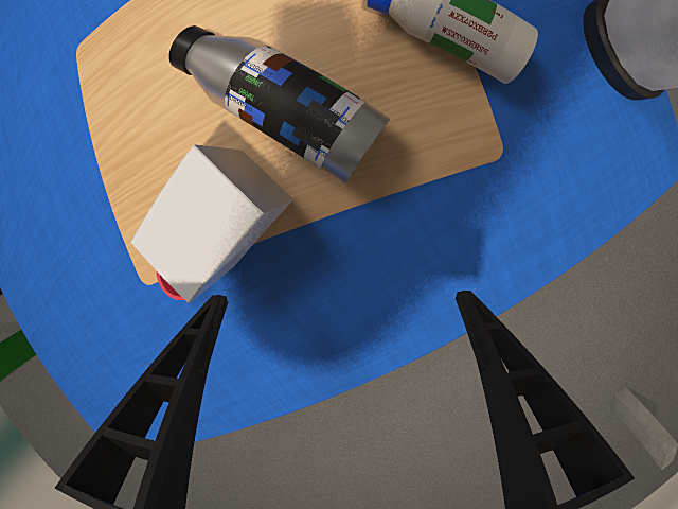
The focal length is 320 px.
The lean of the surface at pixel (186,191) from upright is 90 degrees.
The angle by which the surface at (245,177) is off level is 90 degrees.
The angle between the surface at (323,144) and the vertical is 62 degrees.
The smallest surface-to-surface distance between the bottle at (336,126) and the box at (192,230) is 0.02 m.
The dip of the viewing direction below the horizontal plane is 74 degrees.
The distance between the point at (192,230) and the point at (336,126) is 0.08 m.
